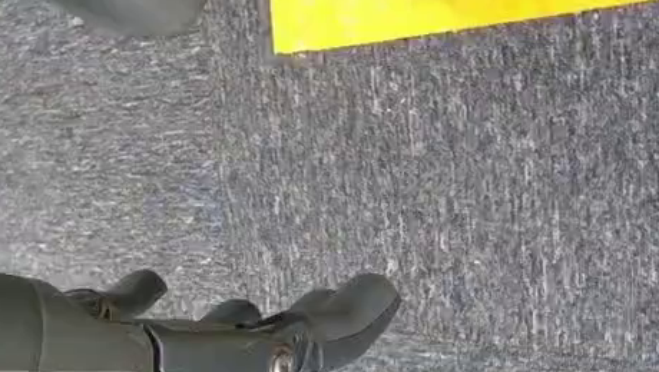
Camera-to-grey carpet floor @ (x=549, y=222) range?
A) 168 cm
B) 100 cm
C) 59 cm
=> C
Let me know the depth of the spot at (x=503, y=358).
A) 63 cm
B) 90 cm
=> A
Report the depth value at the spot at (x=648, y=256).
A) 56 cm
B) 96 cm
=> A
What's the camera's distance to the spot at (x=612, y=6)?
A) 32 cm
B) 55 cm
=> B
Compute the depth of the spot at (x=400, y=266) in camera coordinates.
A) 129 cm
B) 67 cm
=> B
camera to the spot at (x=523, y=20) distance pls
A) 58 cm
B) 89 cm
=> A
